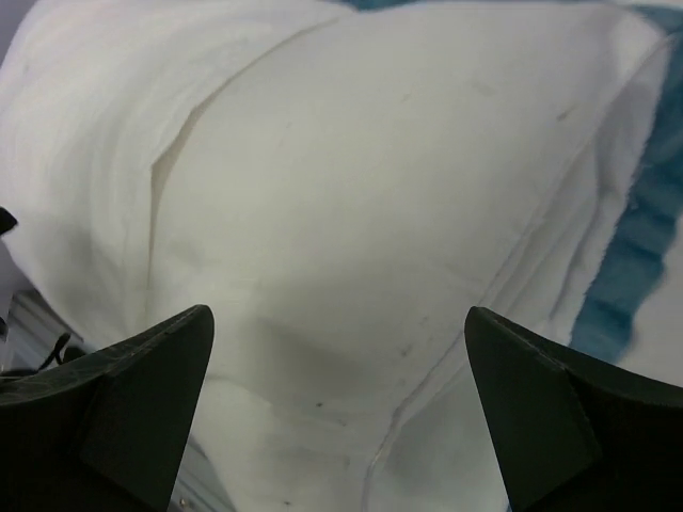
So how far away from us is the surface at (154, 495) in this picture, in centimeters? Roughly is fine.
approx. 10 centimeters
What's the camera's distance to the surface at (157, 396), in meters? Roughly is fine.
approx. 0.11 meters
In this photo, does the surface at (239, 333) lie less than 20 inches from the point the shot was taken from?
yes
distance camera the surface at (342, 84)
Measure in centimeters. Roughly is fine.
approx. 23 centimeters
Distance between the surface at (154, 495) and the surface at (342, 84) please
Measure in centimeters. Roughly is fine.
approx. 20 centimeters
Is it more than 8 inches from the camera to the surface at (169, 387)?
no
